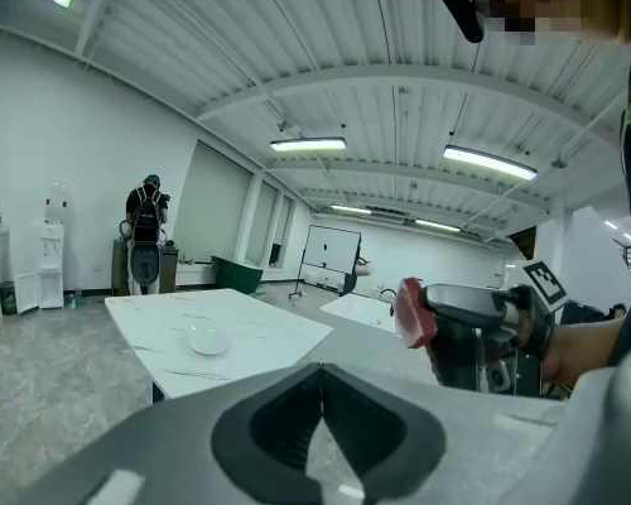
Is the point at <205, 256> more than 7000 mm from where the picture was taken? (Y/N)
N
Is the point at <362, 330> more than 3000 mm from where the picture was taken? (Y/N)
N
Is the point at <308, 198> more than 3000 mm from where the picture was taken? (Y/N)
Y
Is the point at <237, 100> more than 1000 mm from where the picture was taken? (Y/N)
Y
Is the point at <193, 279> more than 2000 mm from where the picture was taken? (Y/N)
Y
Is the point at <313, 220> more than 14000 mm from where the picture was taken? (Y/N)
N
